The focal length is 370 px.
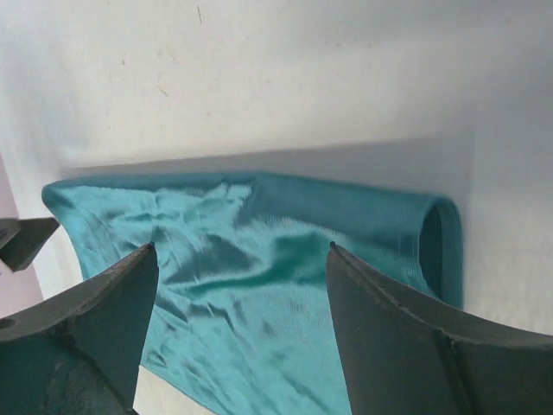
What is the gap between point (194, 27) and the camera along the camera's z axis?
0.748 feet

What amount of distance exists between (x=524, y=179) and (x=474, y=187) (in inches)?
0.64

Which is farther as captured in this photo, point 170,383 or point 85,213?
point 85,213

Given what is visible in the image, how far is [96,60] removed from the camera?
1.052ft

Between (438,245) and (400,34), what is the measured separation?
0.089m

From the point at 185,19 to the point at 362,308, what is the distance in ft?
0.692

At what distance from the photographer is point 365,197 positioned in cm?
17.8

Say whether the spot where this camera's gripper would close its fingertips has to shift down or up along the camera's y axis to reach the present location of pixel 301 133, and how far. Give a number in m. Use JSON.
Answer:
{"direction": "up", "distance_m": 0.056}

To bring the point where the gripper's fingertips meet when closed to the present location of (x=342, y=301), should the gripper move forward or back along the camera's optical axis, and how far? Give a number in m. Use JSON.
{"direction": "back", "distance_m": 0.023}

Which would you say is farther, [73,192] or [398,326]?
[73,192]

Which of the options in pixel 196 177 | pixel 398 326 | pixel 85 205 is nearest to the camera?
pixel 398 326

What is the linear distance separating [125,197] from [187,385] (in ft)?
0.653

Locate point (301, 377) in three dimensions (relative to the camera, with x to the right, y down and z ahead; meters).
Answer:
(0.017, 0.115, 0.253)

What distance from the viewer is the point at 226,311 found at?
288mm

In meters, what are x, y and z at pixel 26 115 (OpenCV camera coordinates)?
(-0.352, -0.130, 0.492)

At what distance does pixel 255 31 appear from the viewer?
20.0 centimetres

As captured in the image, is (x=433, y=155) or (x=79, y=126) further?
(x=79, y=126)

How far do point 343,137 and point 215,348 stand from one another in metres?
0.219

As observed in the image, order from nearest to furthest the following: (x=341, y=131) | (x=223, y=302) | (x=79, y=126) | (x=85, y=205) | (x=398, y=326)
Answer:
1. (x=398, y=326)
2. (x=341, y=131)
3. (x=223, y=302)
4. (x=79, y=126)
5. (x=85, y=205)

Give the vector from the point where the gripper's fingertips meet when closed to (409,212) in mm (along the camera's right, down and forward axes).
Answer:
(70, -15, 12)

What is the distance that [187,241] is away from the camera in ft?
0.977

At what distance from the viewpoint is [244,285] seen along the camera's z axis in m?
0.264

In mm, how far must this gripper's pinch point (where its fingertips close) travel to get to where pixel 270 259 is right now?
90

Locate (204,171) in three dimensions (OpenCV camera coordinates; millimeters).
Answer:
(-52, -25, 262)

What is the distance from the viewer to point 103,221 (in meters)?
0.406

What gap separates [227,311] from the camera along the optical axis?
0.288 meters

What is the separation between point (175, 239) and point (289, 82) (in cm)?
17.4
